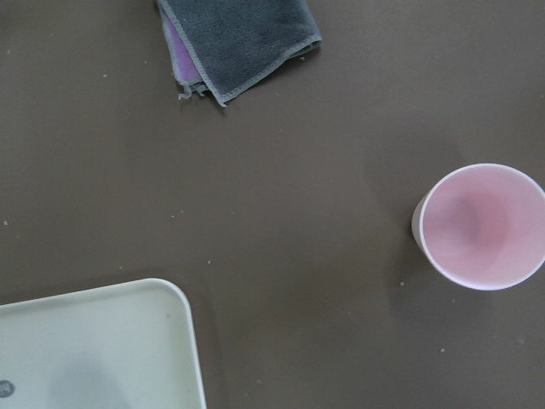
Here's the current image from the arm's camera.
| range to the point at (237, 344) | 34.1 cm |
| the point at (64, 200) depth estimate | 37.3 cm |
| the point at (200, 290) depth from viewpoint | 34.8 cm |
